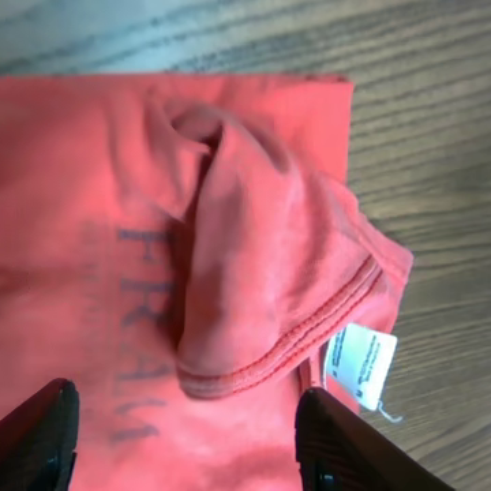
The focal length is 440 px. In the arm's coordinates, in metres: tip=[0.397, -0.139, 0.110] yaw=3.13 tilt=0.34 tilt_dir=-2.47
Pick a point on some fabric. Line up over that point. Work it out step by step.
Fabric: at (105, 233)
Going straight down, the gripper lands at: (125, 268)
Gap right in the picture ≈ -0.008 m
Gap up in the picture ≈ 0.016 m
Picture right, in the arm's axes = (cos(yaw), sin(yaw)) = (cos(3.13), sin(3.13)) = (-1.000, 0.012)
Picture up, in the arm's axes = (-sin(yaw), cos(yaw)) = (-0.012, -1.000)
Move = gap right · picture right + gap up · picture up = -0.008 · (-1.000, 0.012) + 0.016 · (-0.012, -1.000) = (0.008, -0.016) m
Target = tip + move = (0.397, -0.139) + (0.008, -0.016) = (0.405, -0.155) m
Distance to move = √(0.008² + (-0.016)²) = 0.018 m
Already lined up (within 0.02 m)? 0.018 < 0.02, so yes
